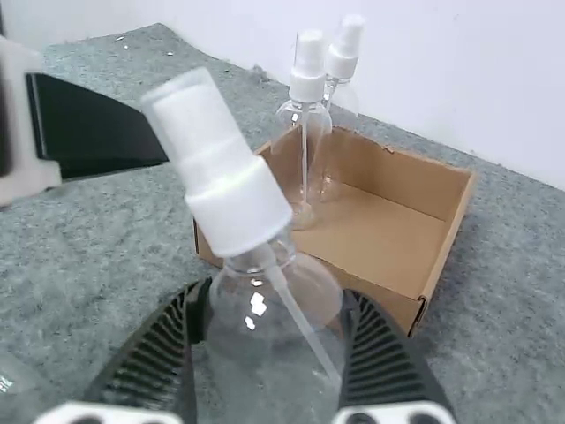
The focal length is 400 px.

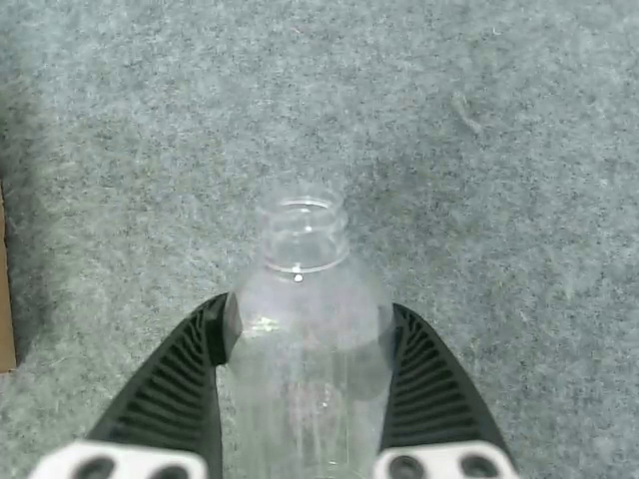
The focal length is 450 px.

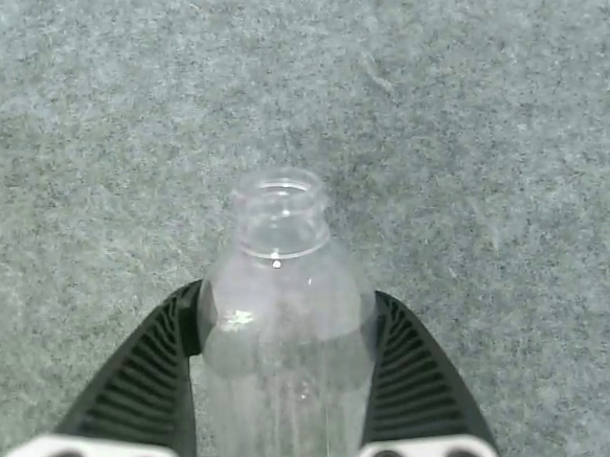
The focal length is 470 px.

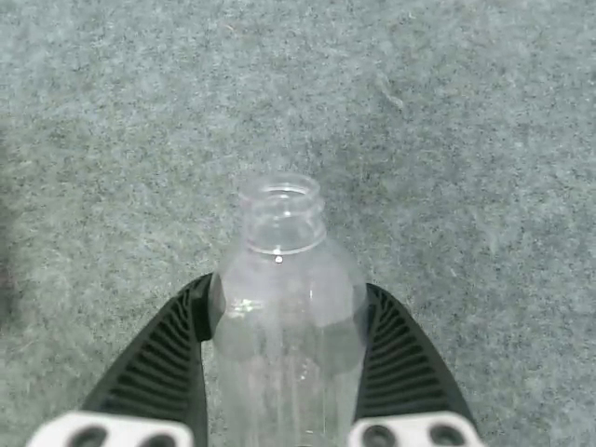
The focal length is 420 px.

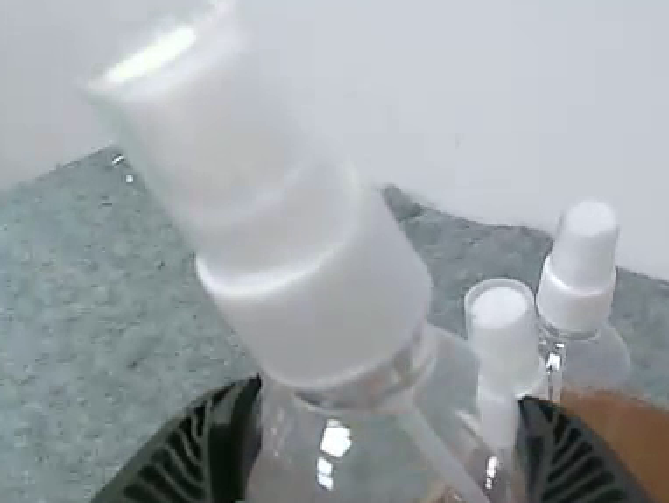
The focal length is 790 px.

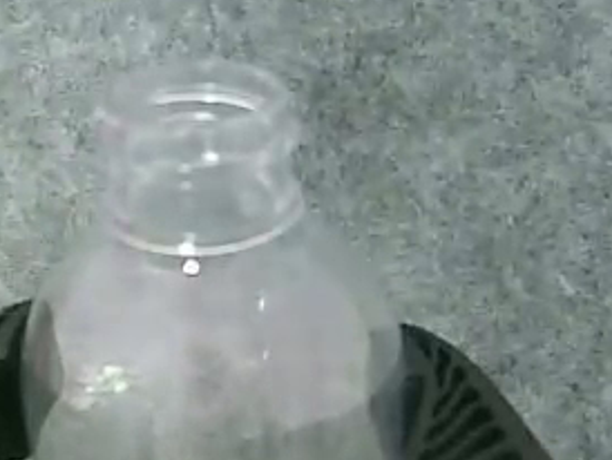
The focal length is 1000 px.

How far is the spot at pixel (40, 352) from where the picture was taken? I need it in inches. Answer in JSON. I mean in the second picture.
{"answer_in": 9.1}
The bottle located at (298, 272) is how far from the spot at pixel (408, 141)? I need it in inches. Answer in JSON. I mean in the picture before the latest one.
{"answer_in": 17.8}
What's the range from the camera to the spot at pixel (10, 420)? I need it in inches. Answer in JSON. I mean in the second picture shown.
{"answer_in": 8.8}
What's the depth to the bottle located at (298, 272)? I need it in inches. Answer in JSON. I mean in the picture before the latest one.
{"answer_in": 3.6}
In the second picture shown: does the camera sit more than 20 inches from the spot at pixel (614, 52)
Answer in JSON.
{"answer": false}
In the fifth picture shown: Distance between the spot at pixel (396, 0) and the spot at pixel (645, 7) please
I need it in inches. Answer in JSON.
{"answer_in": 6.4}
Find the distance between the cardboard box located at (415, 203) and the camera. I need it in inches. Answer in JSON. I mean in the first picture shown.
{"answer_in": 14.0}
